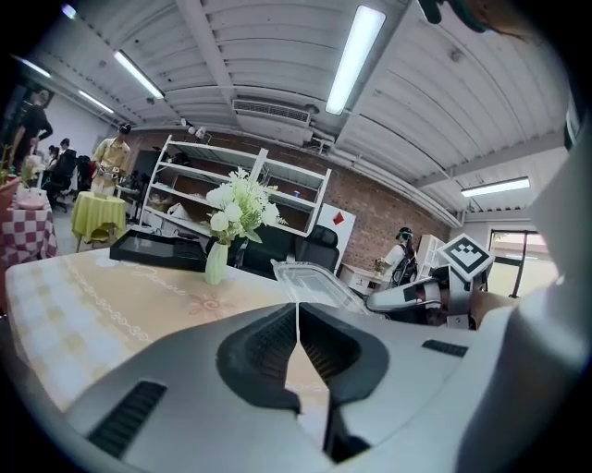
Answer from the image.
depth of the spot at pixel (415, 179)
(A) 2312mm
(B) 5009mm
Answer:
A
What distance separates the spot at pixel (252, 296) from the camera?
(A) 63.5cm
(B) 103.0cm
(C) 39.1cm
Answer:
C
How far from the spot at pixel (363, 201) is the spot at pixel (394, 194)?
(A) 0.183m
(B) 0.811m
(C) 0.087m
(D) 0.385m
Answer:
B
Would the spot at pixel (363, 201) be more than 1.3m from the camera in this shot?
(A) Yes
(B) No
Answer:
A
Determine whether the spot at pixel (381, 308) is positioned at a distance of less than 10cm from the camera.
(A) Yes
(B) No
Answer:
B
